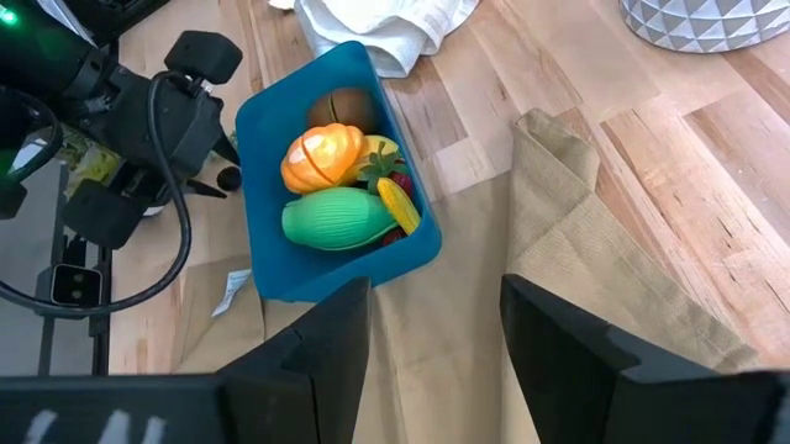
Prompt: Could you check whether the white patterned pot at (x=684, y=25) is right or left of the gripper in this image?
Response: right

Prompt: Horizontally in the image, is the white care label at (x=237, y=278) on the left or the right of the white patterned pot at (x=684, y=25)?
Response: left

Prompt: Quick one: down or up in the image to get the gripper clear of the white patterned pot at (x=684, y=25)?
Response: down

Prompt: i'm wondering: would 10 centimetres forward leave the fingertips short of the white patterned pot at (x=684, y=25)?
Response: Yep.

